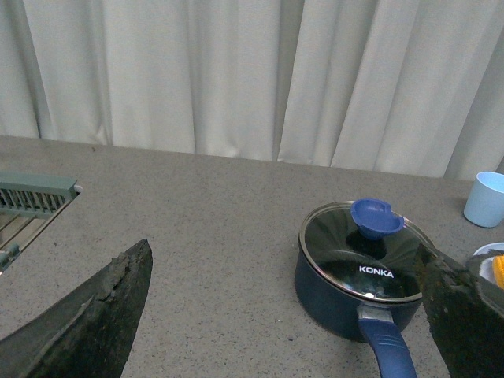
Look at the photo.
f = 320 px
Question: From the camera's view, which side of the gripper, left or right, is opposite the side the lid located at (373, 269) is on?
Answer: left

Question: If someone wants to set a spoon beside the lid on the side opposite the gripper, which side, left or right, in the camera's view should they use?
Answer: right

